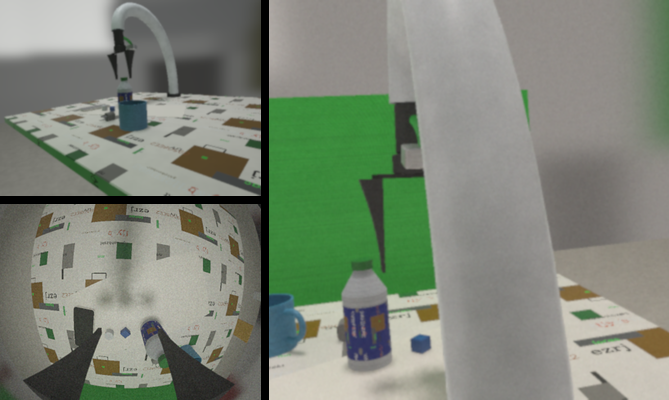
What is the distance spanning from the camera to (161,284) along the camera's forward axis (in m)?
0.277

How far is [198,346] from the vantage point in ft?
1.113

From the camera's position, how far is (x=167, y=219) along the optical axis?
0.234 m

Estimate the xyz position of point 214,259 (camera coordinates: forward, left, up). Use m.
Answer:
(0.265, -0.311, 0.160)

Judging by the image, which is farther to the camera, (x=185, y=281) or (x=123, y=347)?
(x=123, y=347)

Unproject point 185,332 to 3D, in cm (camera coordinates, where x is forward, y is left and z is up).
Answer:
(31.7, -19.7, -10.9)

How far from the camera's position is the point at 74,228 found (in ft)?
0.748

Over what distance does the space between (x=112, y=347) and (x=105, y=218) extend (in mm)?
415

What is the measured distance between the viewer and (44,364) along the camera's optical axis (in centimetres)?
137.0

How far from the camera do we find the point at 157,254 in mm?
260

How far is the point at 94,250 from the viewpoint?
0.250 metres

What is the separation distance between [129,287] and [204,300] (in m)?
0.268

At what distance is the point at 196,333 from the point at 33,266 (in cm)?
66.8

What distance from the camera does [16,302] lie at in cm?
105.8

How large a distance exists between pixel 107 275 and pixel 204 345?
0.485 m

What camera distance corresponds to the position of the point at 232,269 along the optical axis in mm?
274

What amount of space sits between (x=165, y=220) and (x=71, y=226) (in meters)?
0.298

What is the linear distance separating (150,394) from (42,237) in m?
0.977

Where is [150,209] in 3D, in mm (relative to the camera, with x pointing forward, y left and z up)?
(225, -66, 295)

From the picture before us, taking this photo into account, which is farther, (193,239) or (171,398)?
(171,398)
